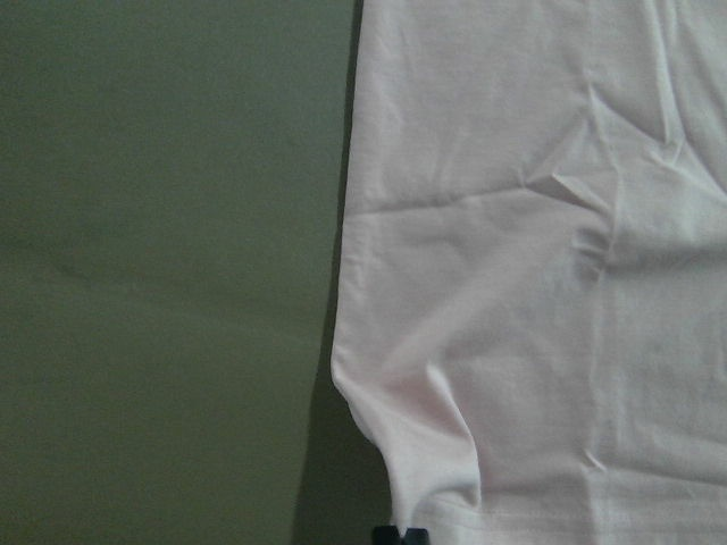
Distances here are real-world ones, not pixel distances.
- Between the spot at pixel (483,84) and the spot at pixel (565,166), how far is it? A rough figure will do. Answer in a sentence.
- That's roughly 0.04m.
- Can you estimate how far the spot at pixel (136,78) is from the spot at pixel (607,376)? A rough figure will do. Tell me briefly.
- About 0.20m, straight-line.
- Tell me the distance from the viewpoint to the spot at pixel (136,78). A rough figure will do. Tell me briefly.
- About 0.18m from the camera.
- From the camera, how far is the spot at pixel (565,166)? A rough figure will do. Tell me briefly.
- About 0.21m.
- The spot at pixel (331,428) to the spot at pixel (166,410), how far? A rough figure will do. Tell me briefly.
- roughly 0.06m
- What depth would a depth sensor at the camera report for the spot at pixel (287,512)? A rough figure will do. Answer in a sentence.
- The spot at pixel (287,512) sits about 0.18m away.
- I'd like the distance from the camera to the spot at pixel (166,410). A rough figure will do. Answer in a sentence.
- It's about 0.18m away.
- How far away from the viewer does the spot at pixel (483,84) sit? A rough figure will do. Tell me briefly.
- 0.20m.
